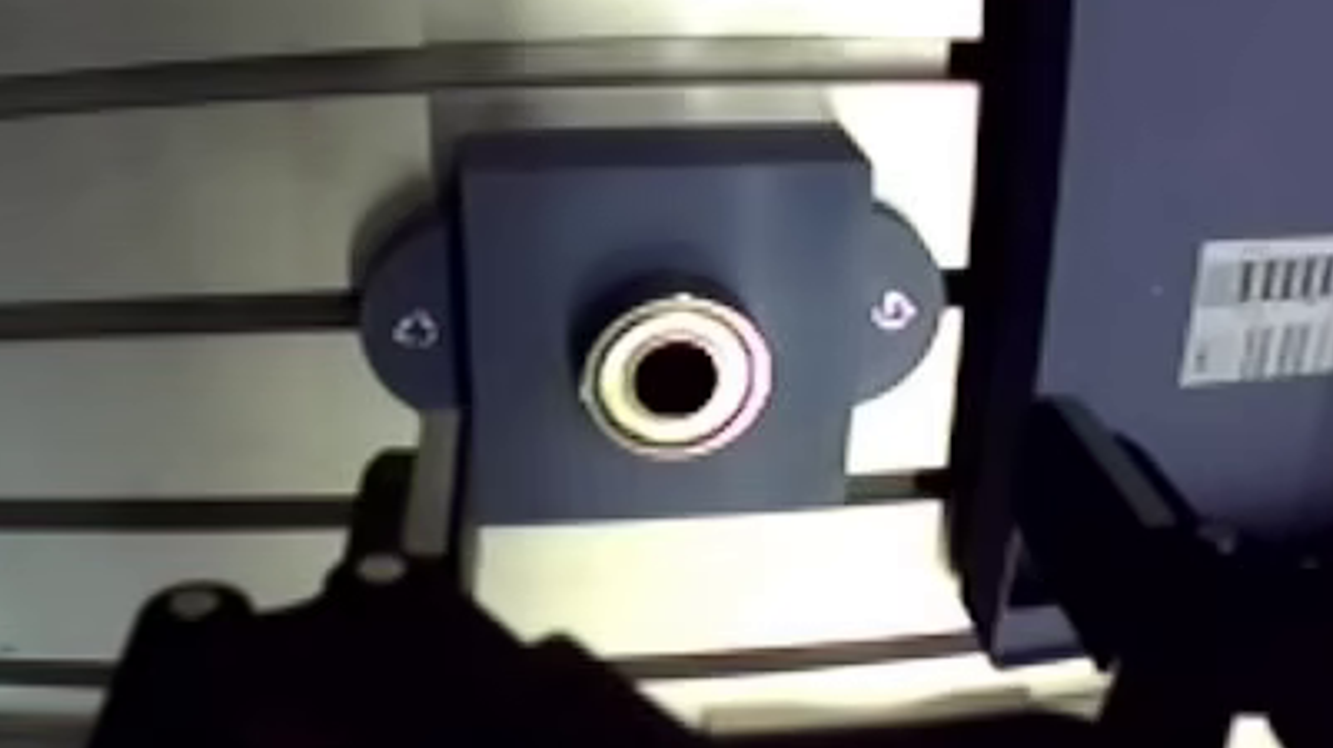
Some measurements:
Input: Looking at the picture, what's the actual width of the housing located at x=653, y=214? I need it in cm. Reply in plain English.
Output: The real-world width of the housing located at x=653, y=214 is close to 7.7 centimetres.
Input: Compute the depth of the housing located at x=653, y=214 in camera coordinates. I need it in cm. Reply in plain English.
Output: Seen from the camera, the housing located at x=653, y=214 lies at a depth of 22.7 centimetres.
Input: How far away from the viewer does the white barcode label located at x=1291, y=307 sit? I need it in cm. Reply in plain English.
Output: Measured from the camera, the white barcode label located at x=1291, y=307 is 25.9 centimetres away.
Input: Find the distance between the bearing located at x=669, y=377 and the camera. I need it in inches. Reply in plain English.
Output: Measured from the camera, the bearing located at x=669, y=377 is 9.3 inches away.
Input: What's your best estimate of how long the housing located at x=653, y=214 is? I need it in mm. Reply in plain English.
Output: The physical length of the housing located at x=653, y=214 comes to roughly 119 millimetres.
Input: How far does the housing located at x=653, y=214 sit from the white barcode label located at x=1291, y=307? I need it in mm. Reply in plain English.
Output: From the white barcode label located at x=1291, y=307 to the housing located at x=653, y=214 it is 159 millimetres.
